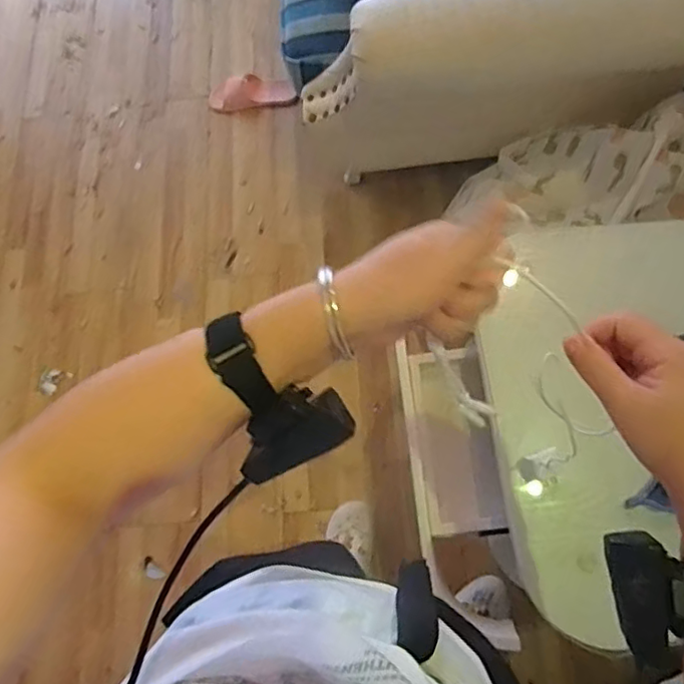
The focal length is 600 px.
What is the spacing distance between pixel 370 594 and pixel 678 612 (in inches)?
9.65

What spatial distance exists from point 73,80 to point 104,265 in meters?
0.660

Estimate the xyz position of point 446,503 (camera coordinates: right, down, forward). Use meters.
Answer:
(0.178, 0.269, 1.021)

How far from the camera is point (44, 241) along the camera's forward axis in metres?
1.703

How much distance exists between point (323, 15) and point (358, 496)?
109.6cm

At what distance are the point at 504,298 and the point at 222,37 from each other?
1.416 m

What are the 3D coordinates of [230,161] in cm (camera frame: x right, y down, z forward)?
(-32.3, -52.5, 171.0)

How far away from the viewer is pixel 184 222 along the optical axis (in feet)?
5.556

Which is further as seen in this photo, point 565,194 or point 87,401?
point 565,194

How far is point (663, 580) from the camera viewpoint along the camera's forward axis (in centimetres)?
35.3

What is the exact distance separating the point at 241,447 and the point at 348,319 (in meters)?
1.262

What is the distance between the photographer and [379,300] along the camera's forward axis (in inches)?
13.67

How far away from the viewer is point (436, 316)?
36.4cm

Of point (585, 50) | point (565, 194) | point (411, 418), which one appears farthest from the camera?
point (565, 194)

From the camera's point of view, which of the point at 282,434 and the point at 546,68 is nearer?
the point at 282,434

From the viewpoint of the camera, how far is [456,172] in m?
1.545

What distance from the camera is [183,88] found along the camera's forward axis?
1.806 m

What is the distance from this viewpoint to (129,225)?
5.622ft

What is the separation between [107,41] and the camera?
1.866 m

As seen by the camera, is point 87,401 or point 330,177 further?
point 330,177

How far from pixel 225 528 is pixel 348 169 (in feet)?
3.126

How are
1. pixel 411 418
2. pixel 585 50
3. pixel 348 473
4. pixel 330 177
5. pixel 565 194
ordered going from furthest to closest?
1. pixel 330 177
2. pixel 348 473
3. pixel 565 194
4. pixel 585 50
5. pixel 411 418

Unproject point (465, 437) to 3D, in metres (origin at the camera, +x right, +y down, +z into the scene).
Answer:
(0.212, 0.160, 1.022)
